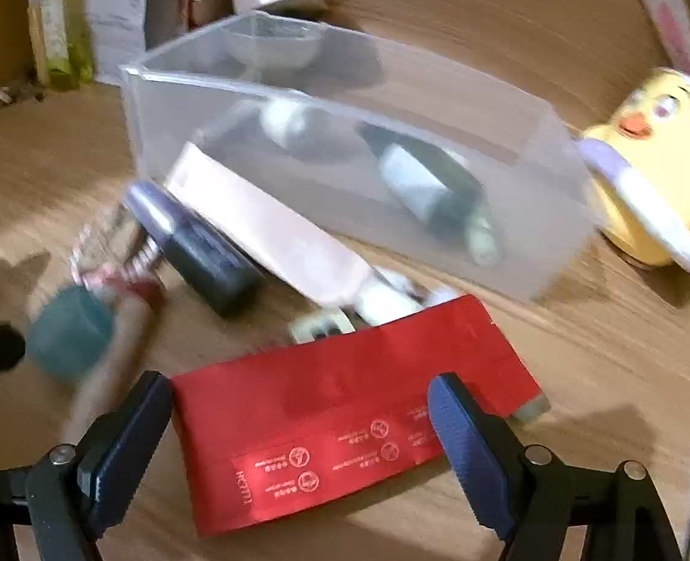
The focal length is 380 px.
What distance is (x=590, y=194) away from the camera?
0.167 metres

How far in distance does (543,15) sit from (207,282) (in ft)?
1.226

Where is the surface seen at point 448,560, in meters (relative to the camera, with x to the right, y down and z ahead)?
(0.043, 0.105, 0.110)

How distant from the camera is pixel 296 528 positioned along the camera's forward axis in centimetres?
11.0

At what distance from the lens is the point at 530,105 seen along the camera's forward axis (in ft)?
0.824

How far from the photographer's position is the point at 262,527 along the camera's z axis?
0.108 meters

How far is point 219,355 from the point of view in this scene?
0.479ft

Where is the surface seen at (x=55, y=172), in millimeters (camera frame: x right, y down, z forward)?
(-196, -76, 194)

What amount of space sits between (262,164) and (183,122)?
4.8 centimetres

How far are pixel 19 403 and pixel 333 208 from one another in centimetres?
17.8

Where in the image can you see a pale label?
(427, 187)

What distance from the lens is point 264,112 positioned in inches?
6.09

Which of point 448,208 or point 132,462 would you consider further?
point 448,208

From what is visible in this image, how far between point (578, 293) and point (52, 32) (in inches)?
19.73

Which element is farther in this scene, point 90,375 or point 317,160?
point 317,160

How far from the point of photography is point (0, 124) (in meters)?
0.222

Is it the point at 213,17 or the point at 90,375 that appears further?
the point at 213,17

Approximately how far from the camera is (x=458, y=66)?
9.69 inches
